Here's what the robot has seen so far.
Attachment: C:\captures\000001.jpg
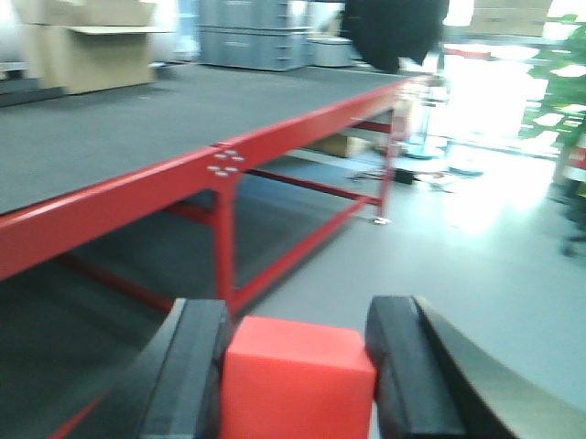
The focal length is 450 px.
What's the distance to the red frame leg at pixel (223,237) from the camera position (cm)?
131

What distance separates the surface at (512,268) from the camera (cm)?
216

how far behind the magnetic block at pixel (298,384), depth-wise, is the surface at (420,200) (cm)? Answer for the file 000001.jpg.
273

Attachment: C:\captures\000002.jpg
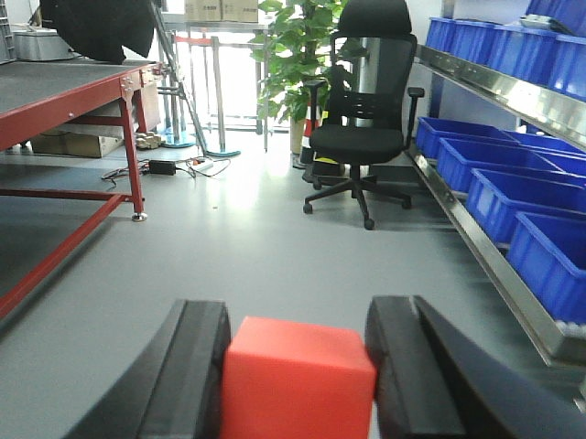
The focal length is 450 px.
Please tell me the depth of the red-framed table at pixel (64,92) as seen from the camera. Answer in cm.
174

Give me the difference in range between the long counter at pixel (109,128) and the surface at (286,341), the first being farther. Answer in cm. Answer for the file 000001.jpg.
111

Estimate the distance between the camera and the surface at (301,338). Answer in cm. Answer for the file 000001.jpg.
11

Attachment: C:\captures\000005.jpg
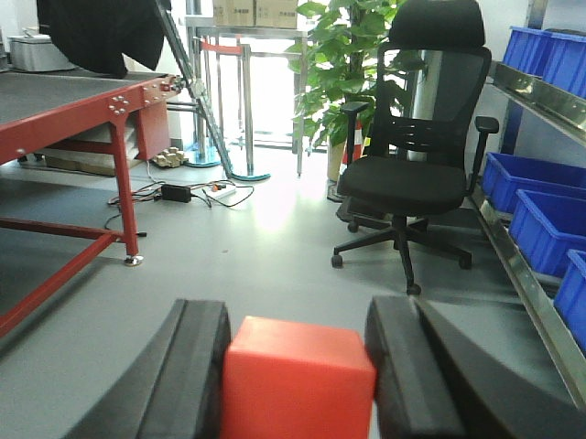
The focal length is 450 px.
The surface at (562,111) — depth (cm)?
126

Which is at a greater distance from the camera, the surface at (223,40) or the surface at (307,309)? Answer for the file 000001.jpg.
surface at (223,40)

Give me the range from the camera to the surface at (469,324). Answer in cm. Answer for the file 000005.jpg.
169

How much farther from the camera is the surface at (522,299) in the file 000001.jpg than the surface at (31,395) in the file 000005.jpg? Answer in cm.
58

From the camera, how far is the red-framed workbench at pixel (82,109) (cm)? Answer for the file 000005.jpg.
160

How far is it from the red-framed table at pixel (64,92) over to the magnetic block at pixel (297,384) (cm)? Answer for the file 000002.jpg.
192

